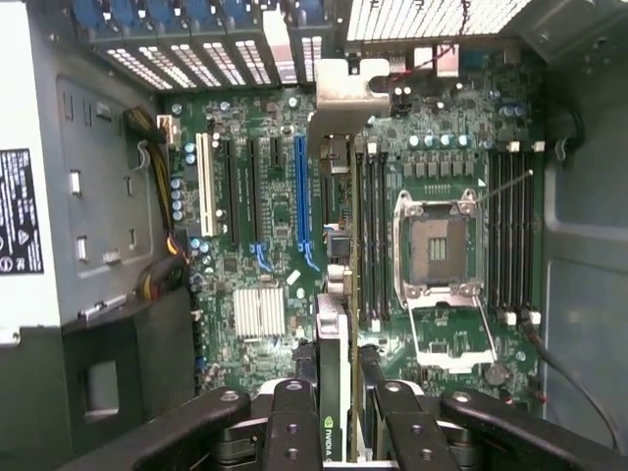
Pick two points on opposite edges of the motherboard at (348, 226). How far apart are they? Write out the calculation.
Real span ≈ 32.0 cm
Edge pixels: (177, 226), (541, 226)
Span in pixels = 541 - 177 = 364 px
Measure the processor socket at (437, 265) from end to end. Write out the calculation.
Real span ≈ 8.7 cm
Edge pixels: (436, 201), (439, 302)
Span in pixels = √((439 - 436)² + (302 - 201)²) = 101 px
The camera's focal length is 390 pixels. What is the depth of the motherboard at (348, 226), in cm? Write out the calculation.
Depth = focal length · real span / span in pixels = 390 · 32.0 / 364 = 34.3 cm
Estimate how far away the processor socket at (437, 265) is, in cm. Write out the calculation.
Depth = focal length · real span / span in pixels = 390 · 8.7 / 101 = 33.6 cm
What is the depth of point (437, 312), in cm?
34.3
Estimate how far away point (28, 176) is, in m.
0.196
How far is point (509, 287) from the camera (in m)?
0.338
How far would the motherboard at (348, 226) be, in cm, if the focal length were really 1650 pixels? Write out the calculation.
Depth = focal length · real span / span in pixels = 1650 · 32.0 / 364 = 145.1 cm
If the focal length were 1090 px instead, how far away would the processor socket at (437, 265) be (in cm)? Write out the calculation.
Depth = focal length · real span / span in pixels = 1090 · 8.7 / 101 = 93.9 cm
